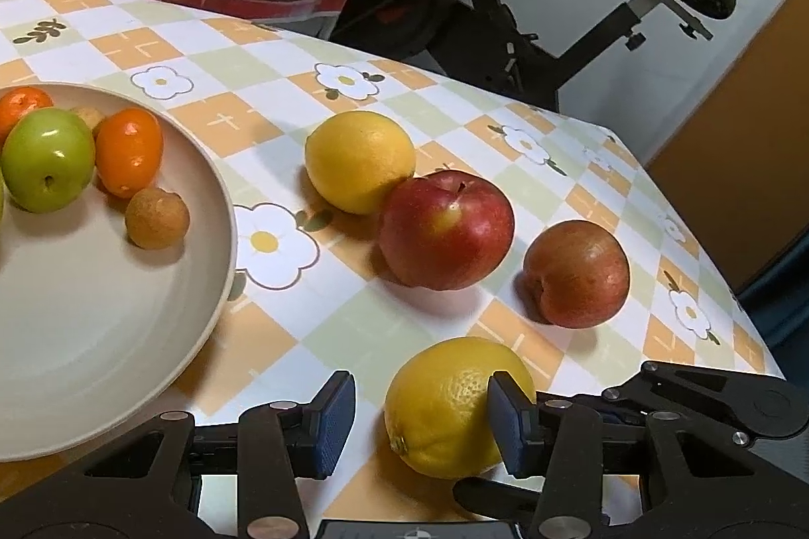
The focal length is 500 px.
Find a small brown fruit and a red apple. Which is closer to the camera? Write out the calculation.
Small brown fruit: pixel (157, 217), depth ≈ 18.3 cm
Red apple: pixel (445, 235), depth ≈ 22.8 cm
Compare the depths: 18.3 < 22.8
Closer: small brown fruit
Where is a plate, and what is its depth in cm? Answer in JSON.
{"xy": [28, 346], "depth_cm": 14.1}
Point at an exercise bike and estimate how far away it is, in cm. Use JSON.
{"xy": [404, 8], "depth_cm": 123.8}
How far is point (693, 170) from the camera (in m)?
0.807
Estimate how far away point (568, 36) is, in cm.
131.4
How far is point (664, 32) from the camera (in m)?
1.176
